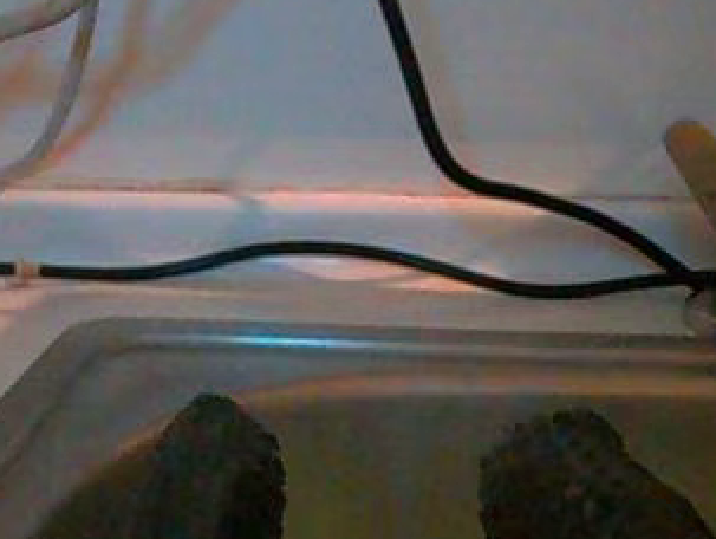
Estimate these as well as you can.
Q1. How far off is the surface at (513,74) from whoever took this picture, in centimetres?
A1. ~39.7 centimetres

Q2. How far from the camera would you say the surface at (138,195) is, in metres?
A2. ~0.417 metres

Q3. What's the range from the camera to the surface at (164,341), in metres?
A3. ~0.354 metres

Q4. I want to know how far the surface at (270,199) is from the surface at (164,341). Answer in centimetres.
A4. ~9.2 centimetres

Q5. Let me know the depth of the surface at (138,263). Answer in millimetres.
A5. ~418 millimetres

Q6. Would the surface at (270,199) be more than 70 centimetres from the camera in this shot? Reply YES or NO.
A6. NO

